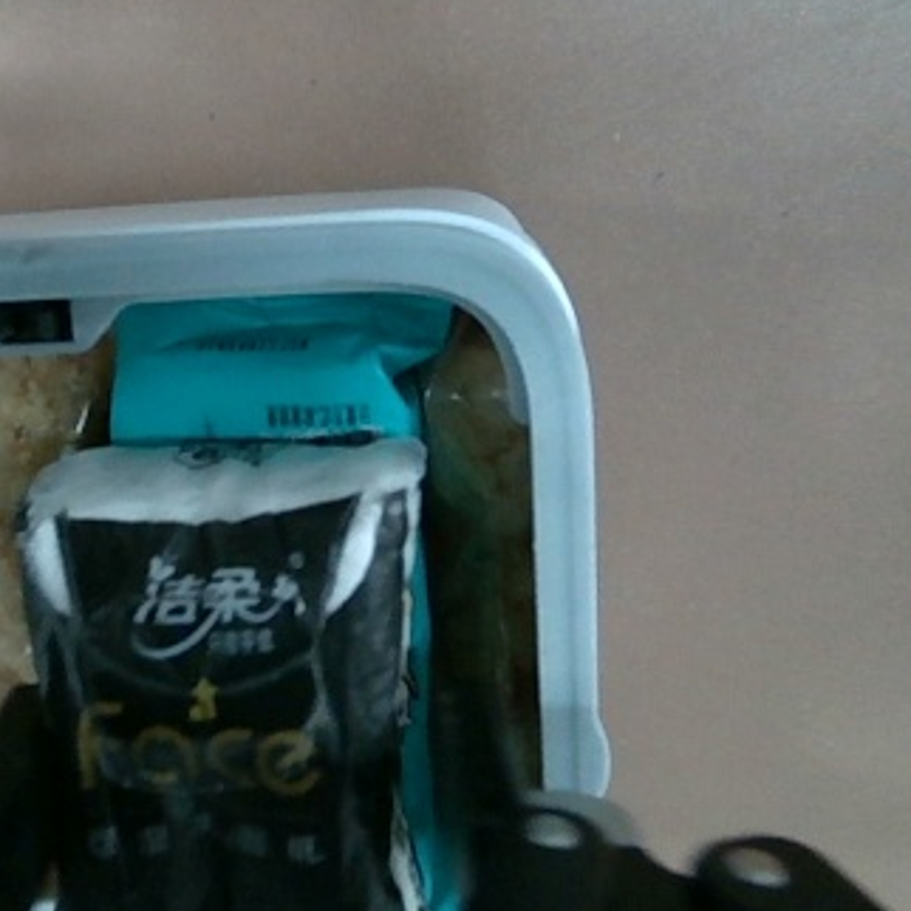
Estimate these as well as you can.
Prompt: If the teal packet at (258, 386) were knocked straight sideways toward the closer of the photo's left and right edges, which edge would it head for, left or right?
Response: left

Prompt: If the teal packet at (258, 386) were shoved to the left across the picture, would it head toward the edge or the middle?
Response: the edge

